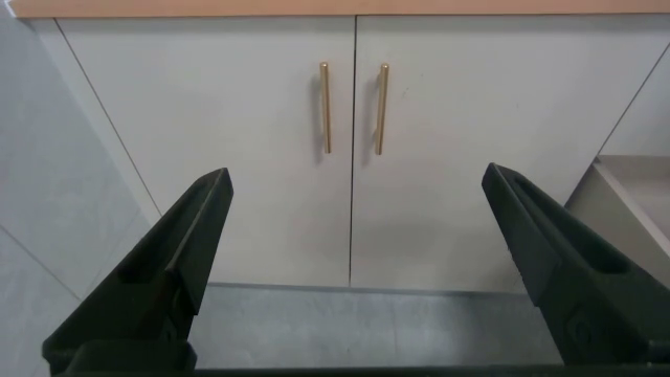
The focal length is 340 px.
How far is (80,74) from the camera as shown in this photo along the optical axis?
1.583 ft

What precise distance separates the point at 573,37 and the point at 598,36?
2.9cm

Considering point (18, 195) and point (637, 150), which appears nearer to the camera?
point (18, 195)

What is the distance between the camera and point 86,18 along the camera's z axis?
421mm

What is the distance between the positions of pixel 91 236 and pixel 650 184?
3.068ft

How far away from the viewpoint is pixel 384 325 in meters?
0.891

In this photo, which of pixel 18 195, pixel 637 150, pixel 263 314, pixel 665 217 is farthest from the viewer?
pixel 263 314

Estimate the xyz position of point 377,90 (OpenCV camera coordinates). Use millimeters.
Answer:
(60, -140, 473)

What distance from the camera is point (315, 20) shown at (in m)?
0.411

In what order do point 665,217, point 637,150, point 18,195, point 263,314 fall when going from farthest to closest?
point 263,314
point 665,217
point 637,150
point 18,195

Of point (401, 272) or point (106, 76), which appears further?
point (401, 272)

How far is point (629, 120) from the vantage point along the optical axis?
1.603 feet

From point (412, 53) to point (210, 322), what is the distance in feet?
2.650

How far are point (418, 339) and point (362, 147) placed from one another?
22.68 inches

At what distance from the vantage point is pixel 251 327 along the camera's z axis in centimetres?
88.5

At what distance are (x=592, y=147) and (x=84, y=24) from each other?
737mm

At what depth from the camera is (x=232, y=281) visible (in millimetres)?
848

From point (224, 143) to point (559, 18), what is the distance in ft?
1.588

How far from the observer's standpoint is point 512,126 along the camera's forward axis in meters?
0.502

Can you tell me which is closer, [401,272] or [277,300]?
[401,272]

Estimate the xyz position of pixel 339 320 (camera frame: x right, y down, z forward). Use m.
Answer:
(0.016, 0.340, 0.897)

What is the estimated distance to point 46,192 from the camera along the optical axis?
1.547ft

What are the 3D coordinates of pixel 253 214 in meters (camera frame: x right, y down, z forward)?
(-0.157, 0.044, 0.672)
